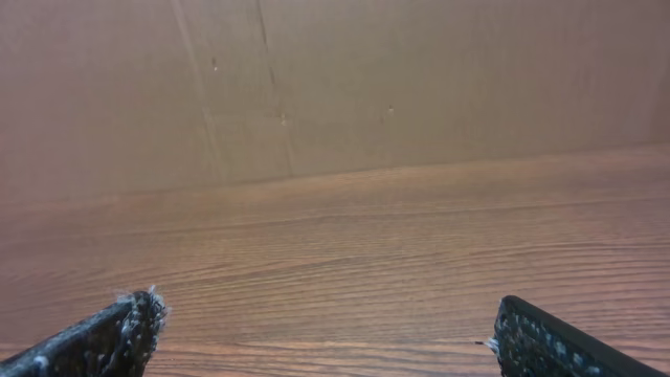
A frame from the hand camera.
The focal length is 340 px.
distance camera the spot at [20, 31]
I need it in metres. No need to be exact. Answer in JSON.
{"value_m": 0.60}
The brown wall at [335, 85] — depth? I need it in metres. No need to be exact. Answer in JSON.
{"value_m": 0.58}
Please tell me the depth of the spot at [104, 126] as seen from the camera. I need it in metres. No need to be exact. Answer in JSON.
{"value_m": 0.66}
